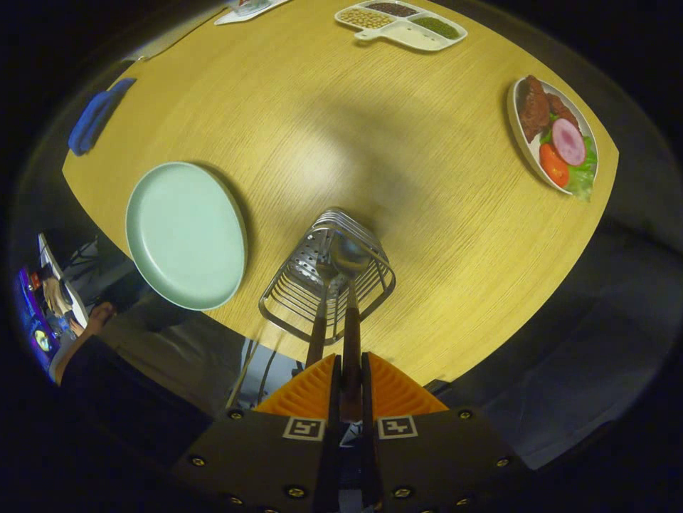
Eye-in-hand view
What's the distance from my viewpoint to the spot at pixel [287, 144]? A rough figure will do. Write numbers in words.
twenty-two centimetres
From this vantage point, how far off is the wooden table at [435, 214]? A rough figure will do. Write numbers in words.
twenty-four centimetres
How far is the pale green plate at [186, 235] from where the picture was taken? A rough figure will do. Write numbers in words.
twenty-six centimetres
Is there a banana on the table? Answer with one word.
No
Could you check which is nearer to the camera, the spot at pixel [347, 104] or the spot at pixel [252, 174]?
the spot at pixel [347, 104]
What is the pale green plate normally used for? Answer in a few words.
Serving food
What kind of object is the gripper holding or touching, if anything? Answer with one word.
Utensil
